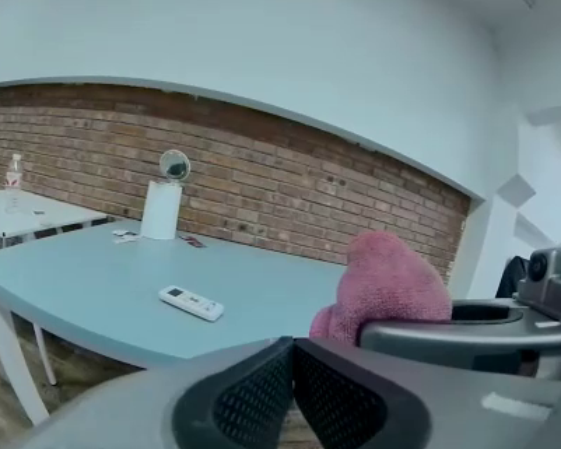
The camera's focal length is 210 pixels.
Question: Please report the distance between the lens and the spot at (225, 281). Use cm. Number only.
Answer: 54.9

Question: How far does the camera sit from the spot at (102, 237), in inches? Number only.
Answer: 23.6

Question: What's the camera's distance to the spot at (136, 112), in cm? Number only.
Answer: 89.8

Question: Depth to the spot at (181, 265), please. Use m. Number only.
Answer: 0.576

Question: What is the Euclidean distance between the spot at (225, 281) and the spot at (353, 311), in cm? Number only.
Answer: 49.3

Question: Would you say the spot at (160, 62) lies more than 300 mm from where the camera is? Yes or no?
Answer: Yes.

